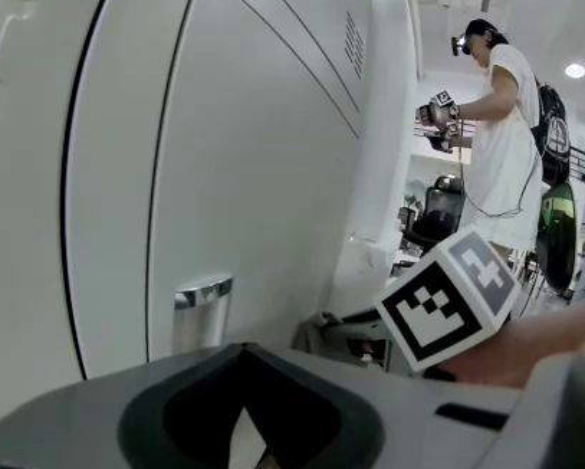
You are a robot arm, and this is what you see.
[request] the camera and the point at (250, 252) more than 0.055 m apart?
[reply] Yep.
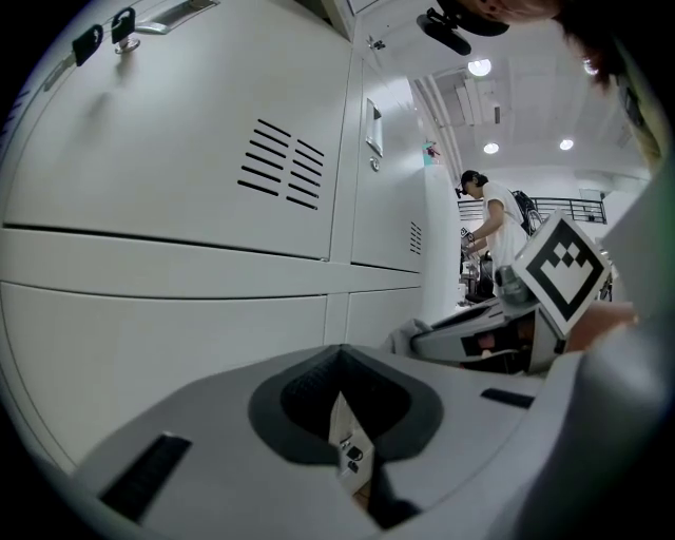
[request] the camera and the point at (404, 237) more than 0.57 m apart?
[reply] Nope.
